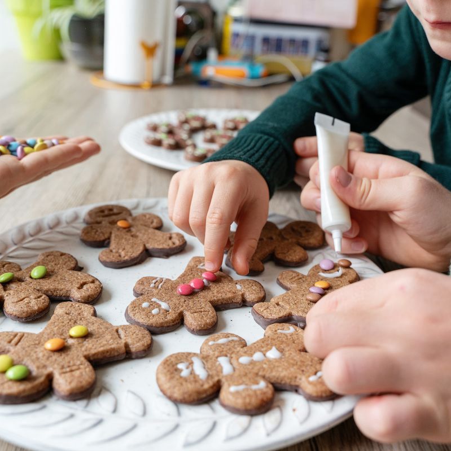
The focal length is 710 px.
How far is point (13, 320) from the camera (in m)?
0.40
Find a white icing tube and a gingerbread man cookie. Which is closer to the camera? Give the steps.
White icing tube: pixel (326, 163), depth ≈ 47.1 cm
Gingerbread man cookie: pixel (244, 372), depth ≈ 36.5 cm
Compare the depths: 36.5 < 47.1
Answer: gingerbread man cookie
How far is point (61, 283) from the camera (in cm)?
42.4
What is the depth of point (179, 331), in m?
0.40
